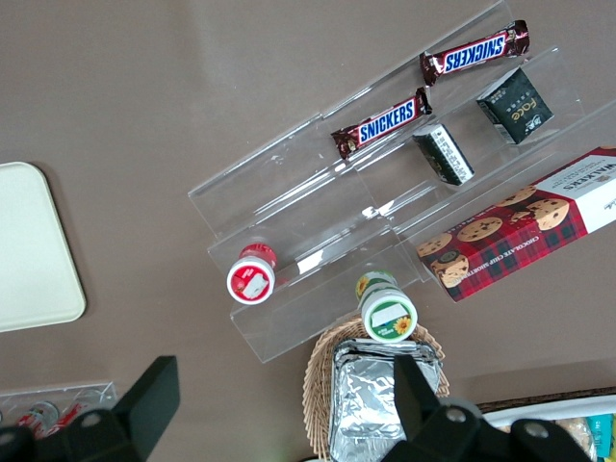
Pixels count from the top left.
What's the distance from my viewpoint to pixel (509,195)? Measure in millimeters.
Roughly 528 millimeters from the viewpoint.
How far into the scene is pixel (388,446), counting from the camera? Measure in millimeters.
Approximately 597 millimeters.
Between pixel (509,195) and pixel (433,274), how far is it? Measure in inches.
About 7.7 inches, straight-line.
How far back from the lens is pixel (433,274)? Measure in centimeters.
Approximately 42.7 centimeters.
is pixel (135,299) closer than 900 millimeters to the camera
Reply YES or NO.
YES.
